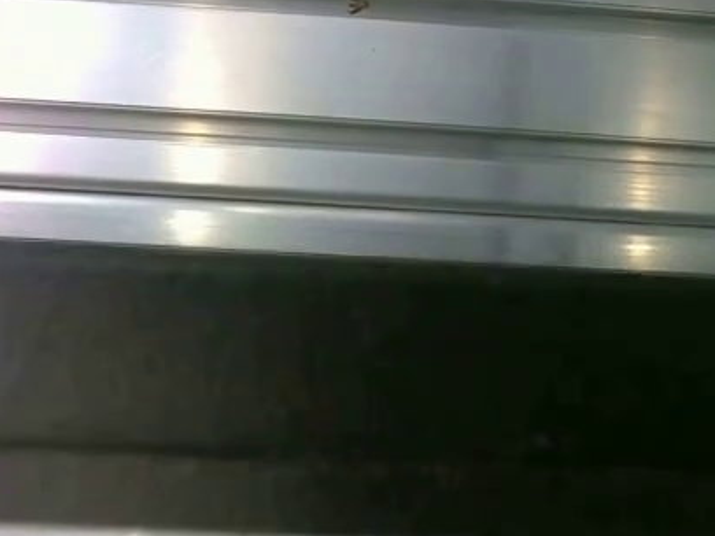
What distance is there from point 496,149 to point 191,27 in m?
0.10

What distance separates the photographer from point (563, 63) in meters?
0.20

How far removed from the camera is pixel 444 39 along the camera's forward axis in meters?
0.20

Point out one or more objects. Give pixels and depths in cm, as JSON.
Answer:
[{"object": "ribbed worktop", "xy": [417, 72], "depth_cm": 20.4}]

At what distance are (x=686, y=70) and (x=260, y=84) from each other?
12.8 cm

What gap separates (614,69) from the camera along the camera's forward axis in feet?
0.66

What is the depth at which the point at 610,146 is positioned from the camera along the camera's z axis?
20.2 centimetres

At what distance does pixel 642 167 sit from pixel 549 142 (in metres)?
0.03

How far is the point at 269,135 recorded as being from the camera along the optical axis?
0.674 feet

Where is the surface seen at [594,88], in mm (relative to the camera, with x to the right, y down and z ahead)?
(71, -54, 202)

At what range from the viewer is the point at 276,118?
20.6cm

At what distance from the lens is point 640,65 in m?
0.20

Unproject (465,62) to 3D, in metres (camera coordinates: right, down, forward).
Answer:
(0.032, -0.062, 0.204)

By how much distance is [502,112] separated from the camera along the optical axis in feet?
0.67
